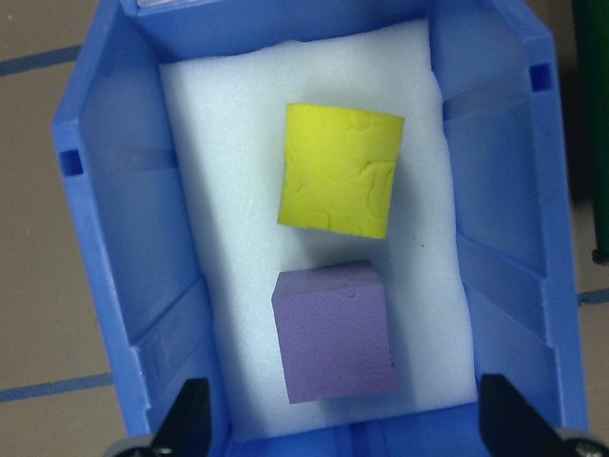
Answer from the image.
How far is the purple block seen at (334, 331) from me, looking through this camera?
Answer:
23.6 cm
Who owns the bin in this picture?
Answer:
Can't tell from the photo
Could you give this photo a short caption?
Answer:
Two foam-like blocks in a padded bin
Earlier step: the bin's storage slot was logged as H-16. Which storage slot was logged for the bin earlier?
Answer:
H-16
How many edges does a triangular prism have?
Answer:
A triangular prism has nine edges.
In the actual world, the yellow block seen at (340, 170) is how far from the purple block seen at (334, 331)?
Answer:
8.5 cm
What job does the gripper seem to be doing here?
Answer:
Probably picking or placing blocks
